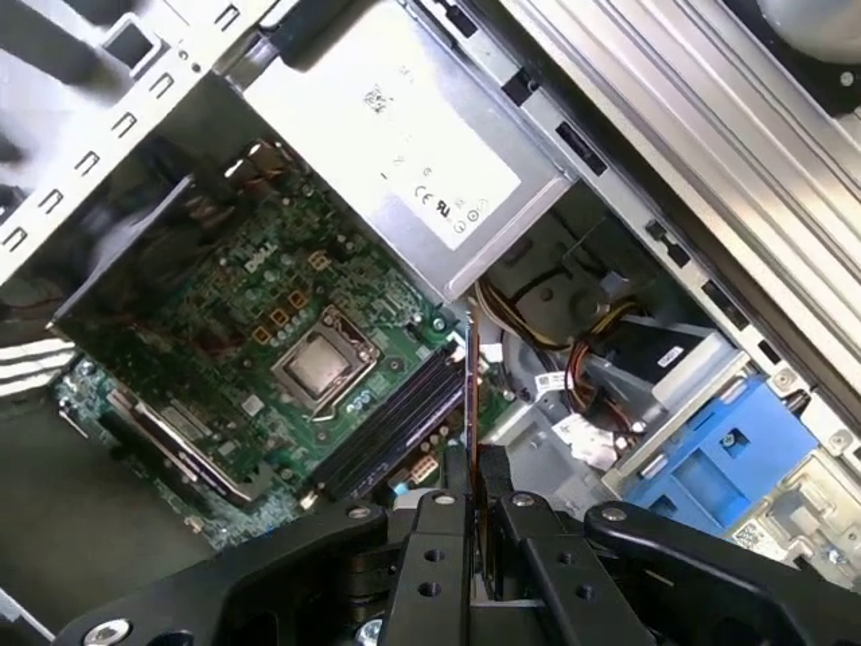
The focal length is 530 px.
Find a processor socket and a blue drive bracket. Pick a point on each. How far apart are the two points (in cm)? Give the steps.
Processor socket: at (332, 355), depth ≈ 38.1 cm
Blue drive bracket: at (743, 444), depth ≈ 23.7 cm
Gap across the image ≈ 21.3 cm
Depth gap = 38.1 - 23.7 = 14.4 cm
Straight-line distance = √(gap across the image² + depth gap²) = √(21.3² + 14.4²) = 25.7 cm
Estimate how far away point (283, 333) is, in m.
0.376
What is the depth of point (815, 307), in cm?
39.8
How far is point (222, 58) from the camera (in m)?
0.217
